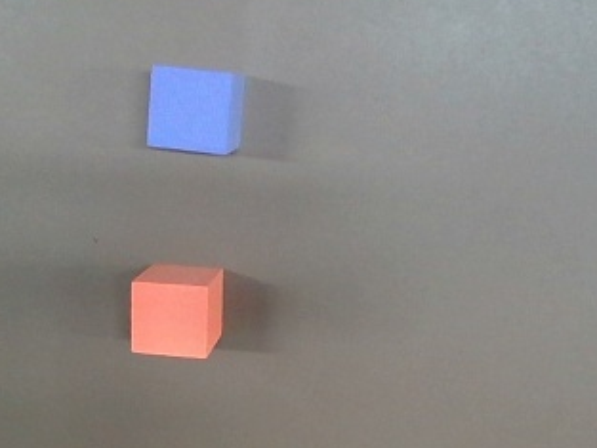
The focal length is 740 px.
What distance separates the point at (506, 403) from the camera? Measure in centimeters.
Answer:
63.4
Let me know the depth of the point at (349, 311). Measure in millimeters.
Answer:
636
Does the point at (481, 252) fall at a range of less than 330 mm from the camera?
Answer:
No
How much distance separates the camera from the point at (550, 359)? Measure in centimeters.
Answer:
62.2
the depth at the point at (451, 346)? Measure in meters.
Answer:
0.630
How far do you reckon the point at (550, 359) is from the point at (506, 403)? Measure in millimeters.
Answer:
55
